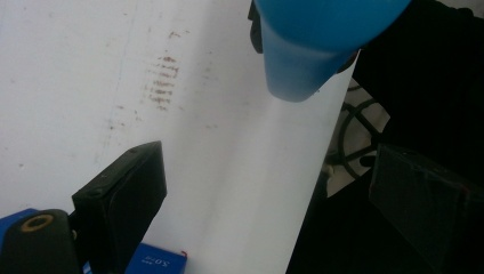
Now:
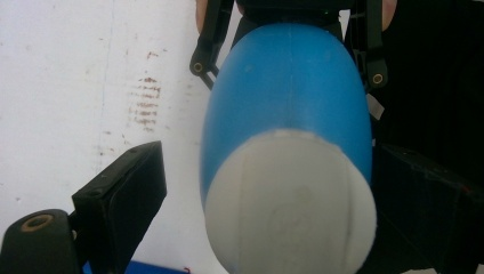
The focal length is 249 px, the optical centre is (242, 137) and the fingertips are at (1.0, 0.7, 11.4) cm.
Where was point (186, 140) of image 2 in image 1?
[199, 123]
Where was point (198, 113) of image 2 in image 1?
[213, 97]
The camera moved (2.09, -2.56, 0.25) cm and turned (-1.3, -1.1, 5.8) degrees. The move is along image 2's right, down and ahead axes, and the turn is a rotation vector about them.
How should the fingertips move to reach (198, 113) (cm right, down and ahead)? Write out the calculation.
In image 1: (213, 97)
Lens distortion: small
Corrected for the turn = (213, 97) rotated by (1.3, 1.1, -5.8) degrees = (214, 94)
Parallax in y = 94 - 113 = -19 px
Pixels from centre = 94 - 137 = -43 px
Depth = (focal length * move down - pixels from centre * move ahead) / parallax = (249 * (-2.56) - (-43) * 0.25) / (-19) = (-637.44 - (-10.75)) / (-19) = -626.69 / (-19) = 33.0 cm
Right of the camera = (x - centre x) * depth / focal length = (198 - 242) * 33.0 / 249 = -5.8 cm
Down from the camera = (y - centre y) * depth / focal length = (113 - 137) * 33.0 / 249 = -3.2 cm
Offset = (right, down, depth) - fingertips = (-5.8, -3.2, 33.0) - (1.0, 0.7, 11.4) = (-6.8, -3.9, 21.6) cm
Between the fingers? no
